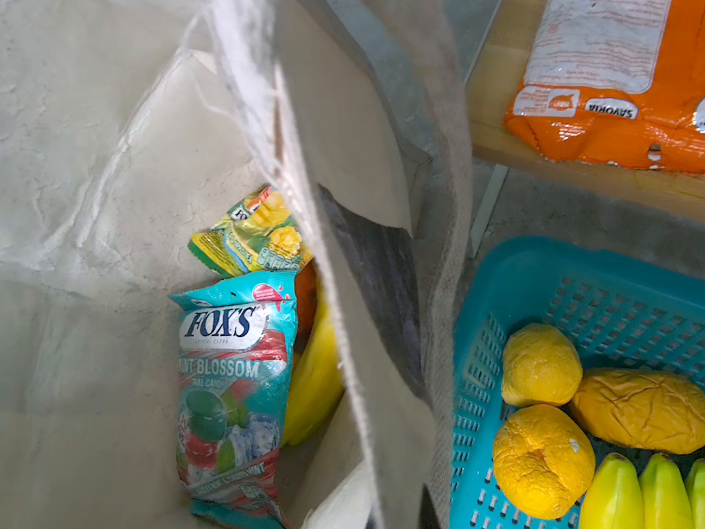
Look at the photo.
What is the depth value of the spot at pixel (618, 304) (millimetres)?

223 mm.

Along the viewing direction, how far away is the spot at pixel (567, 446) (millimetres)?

224 mm.

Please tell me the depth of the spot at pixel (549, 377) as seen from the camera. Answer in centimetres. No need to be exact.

24 cm.

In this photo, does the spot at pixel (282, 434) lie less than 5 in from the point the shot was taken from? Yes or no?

No.

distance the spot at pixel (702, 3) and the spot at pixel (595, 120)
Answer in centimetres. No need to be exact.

6 cm.

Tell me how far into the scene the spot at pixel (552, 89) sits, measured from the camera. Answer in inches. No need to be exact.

7 in.

